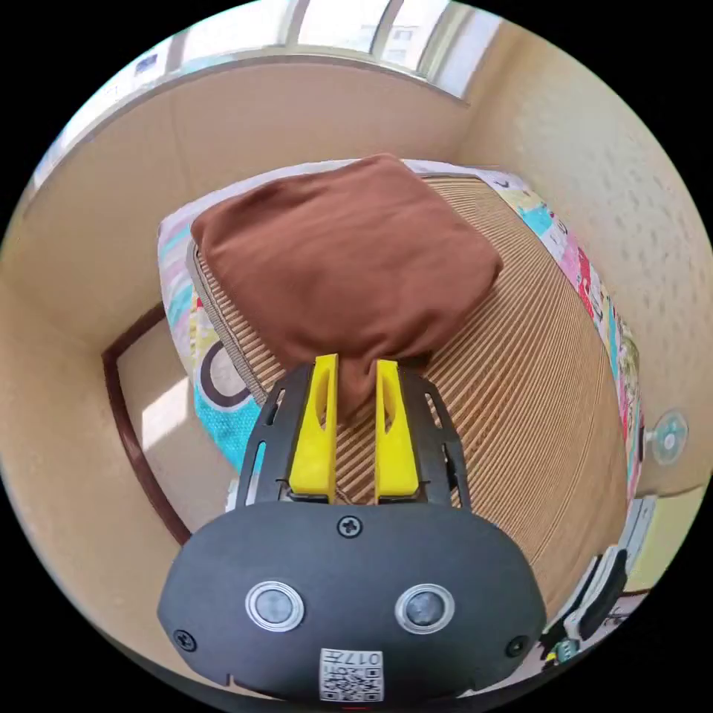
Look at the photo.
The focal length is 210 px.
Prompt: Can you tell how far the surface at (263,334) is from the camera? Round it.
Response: 0.14m

